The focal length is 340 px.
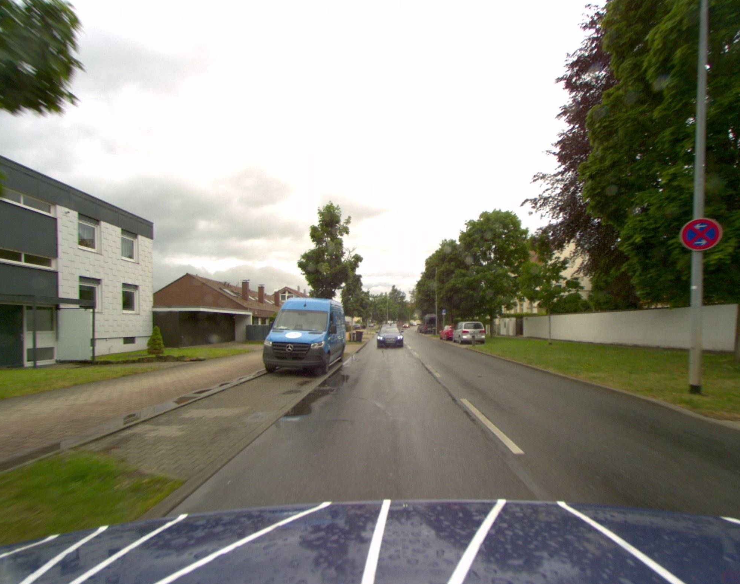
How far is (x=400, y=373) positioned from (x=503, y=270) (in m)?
18.8

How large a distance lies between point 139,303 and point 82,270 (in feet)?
11.7

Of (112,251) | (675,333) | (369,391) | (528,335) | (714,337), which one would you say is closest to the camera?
(369,391)

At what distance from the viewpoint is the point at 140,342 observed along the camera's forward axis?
1893 centimetres

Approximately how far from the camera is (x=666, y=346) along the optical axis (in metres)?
15.6

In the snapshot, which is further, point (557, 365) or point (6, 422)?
point (557, 365)

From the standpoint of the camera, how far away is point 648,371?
9.23 metres

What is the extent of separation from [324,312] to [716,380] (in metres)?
10.8

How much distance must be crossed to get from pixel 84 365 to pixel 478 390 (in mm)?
15552

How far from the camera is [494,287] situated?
26689mm

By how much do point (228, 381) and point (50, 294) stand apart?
9.95 m

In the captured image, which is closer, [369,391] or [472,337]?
[369,391]

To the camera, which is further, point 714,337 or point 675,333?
point 675,333

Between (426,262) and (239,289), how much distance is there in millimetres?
26234

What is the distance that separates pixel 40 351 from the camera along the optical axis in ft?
46.8

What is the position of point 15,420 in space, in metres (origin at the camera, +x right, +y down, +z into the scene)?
(-5.86, 2.16, 5.77)

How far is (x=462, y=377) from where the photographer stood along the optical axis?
10130 millimetres

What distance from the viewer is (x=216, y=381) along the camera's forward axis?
9795mm

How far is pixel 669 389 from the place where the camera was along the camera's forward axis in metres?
6.91

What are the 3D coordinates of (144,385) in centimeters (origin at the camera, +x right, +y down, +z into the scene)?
(-584, 248, 899)

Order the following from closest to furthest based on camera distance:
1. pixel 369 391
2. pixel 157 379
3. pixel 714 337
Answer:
1. pixel 369 391
2. pixel 157 379
3. pixel 714 337

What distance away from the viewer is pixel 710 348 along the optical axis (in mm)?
13326

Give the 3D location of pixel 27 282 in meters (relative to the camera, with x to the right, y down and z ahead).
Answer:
(-12.65, -0.27, 13.48)
